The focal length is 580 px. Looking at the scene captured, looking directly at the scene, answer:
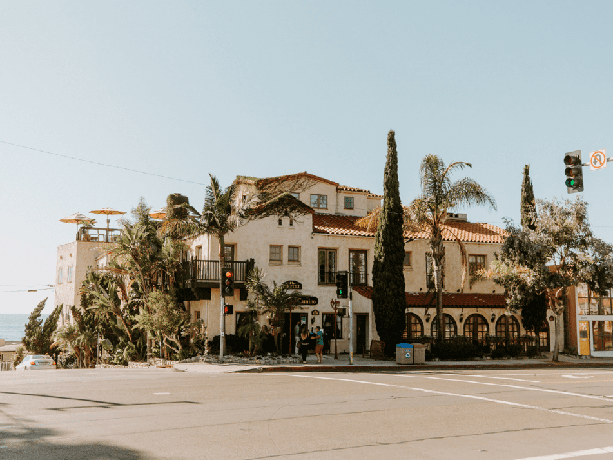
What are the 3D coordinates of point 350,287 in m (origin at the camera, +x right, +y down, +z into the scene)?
(1.92, 2.52, 25.29)

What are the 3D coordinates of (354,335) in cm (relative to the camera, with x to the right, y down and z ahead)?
(278, 610, 3325)

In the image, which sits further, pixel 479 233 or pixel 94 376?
pixel 479 233

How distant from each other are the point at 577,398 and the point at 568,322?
2331cm

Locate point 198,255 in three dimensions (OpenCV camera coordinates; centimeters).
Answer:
(-602, 143, 3193)

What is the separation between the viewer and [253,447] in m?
8.58

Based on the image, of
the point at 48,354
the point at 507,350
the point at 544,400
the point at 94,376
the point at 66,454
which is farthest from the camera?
the point at 48,354

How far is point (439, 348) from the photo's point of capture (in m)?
30.2

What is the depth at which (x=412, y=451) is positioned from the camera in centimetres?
863

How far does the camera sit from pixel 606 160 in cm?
1432

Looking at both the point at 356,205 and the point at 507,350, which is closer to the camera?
the point at 507,350

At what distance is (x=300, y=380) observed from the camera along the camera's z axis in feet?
61.3

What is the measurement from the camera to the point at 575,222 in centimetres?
2852

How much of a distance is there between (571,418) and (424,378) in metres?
8.07

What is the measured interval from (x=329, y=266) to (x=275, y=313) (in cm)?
733

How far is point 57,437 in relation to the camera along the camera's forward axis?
29.7ft

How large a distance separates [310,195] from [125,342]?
47.3 ft

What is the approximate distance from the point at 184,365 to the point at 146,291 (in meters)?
6.68

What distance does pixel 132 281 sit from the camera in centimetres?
3354

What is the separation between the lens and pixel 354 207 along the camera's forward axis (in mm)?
38509

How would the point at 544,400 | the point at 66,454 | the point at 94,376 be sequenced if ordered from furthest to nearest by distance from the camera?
the point at 94,376 > the point at 544,400 > the point at 66,454

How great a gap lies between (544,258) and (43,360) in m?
30.0

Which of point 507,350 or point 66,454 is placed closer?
point 66,454
